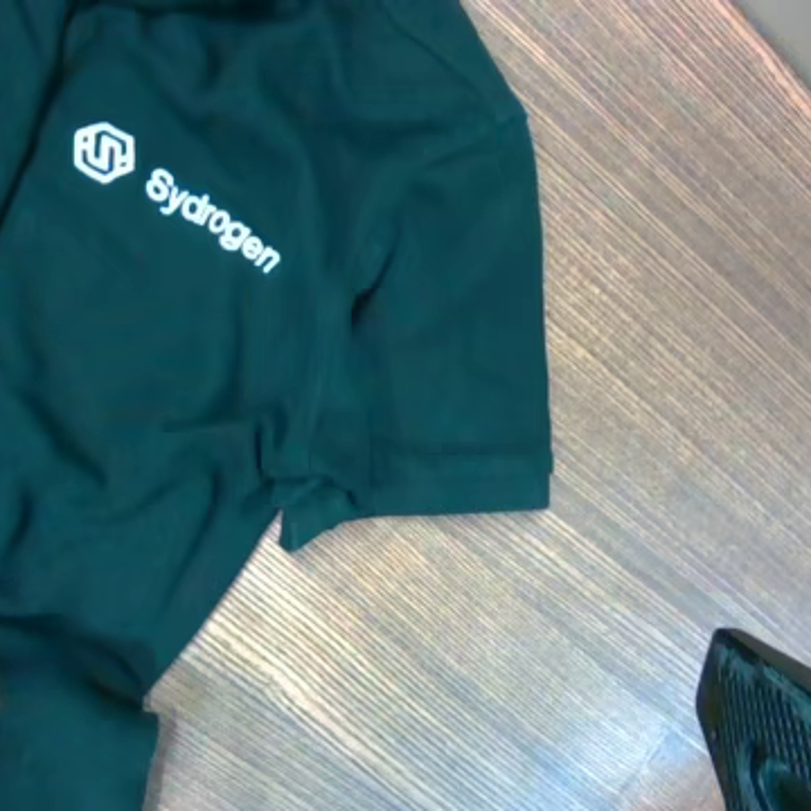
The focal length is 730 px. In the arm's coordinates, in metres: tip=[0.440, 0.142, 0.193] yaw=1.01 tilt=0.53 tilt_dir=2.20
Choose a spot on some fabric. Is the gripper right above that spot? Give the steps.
Fabric: pixel (88, 257)
Going straight down, the gripper lands at: (241, 509)
Gap right in the image ≈ -0.059 m
Gap up in the image ≈ 0.096 m
Image right, in the arm's axes = (cos(yaw), sin(yaw)) = (cos(1.01), sin(1.01)) = (0.532, 0.847)
Image up, in the arm's axes = (-sin(yaw), cos(yaw)) = (-0.847, 0.532)
Move = gap right * image right + gap up * image up = -0.059 * (0.532, 0.847) + 0.096 * (-0.847, 0.532) = (-0.113, 0.001) m
New position = tip + move = (0.440, 0.142) + (-0.113, 0.001) = (0.327, 0.143) m
Distance to move = sqrt((-0.113)^2 + 0.001^2) = 0.113 m
Lined up (within 0.02 m)? 0.113 >= 0.02, so no
